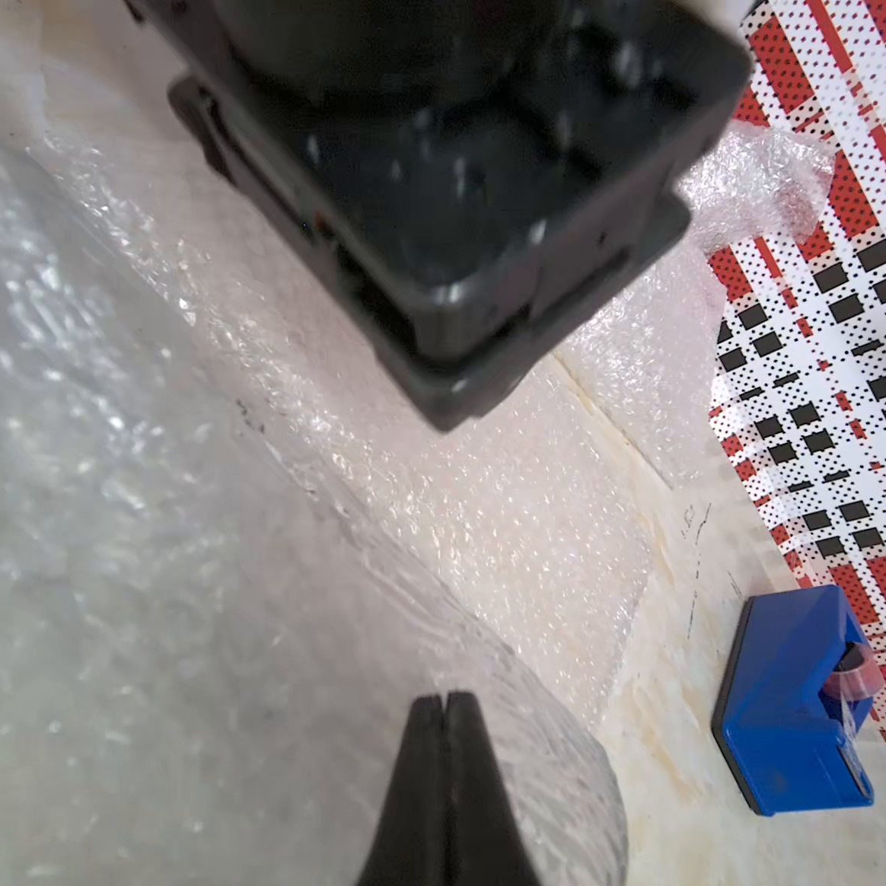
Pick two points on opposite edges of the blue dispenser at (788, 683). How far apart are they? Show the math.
Actual span ~ 14.6 cm
Edge pixels: (785, 592), (794, 811)
Span in the image = sqrt((794 - 785)**2 + (811 - 592)**2) = 219 px
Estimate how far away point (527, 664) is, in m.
0.241
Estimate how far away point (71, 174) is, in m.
0.172
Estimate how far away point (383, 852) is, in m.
0.062
